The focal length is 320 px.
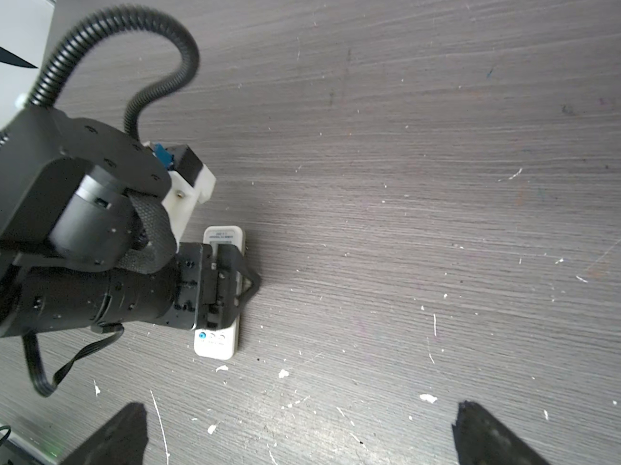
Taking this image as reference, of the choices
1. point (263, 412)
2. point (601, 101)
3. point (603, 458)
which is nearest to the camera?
point (603, 458)

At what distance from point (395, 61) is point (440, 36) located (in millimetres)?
45

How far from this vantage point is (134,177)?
166 mm

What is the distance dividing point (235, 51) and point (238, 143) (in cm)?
12.2

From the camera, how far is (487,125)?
28.6 cm

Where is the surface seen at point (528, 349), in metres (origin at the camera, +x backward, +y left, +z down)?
(-0.249, -0.168, 0.085)

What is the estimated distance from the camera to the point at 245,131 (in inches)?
15.29

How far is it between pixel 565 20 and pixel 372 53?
0.535ft

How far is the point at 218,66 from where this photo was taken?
1.385 feet

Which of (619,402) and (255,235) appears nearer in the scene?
(619,402)

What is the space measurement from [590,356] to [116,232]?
1.061 ft

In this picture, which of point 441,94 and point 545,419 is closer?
point 545,419

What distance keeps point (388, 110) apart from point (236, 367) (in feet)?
0.974

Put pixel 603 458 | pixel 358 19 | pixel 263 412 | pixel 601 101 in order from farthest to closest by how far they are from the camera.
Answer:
pixel 358 19
pixel 263 412
pixel 601 101
pixel 603 458

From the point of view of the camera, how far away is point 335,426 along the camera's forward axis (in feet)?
0.965

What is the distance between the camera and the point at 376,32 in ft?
1.124

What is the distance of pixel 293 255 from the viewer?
1.109 feet

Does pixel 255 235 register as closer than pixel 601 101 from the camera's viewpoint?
No

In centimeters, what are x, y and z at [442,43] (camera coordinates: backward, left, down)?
(-31.3, -12.6, -17.0)

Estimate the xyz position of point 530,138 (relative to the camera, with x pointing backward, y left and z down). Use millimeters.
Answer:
(-272, -183, -73)

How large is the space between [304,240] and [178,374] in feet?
0.690

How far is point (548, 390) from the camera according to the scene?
0.240 metres

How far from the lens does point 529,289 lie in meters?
0.255
